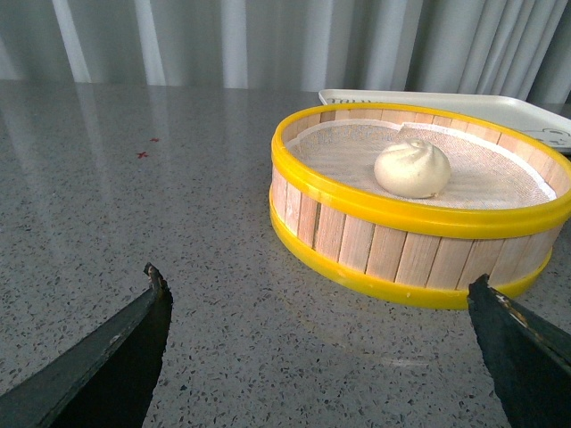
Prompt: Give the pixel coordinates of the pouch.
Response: no pouch in this image

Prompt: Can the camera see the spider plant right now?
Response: no

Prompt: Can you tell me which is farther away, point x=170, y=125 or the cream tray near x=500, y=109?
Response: the cream tray near x=500, y=109

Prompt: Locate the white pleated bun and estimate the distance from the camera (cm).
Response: x=412, y=168, 26.2 cm

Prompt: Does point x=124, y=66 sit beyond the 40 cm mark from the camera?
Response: yes

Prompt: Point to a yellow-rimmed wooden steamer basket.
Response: x=393, y=251

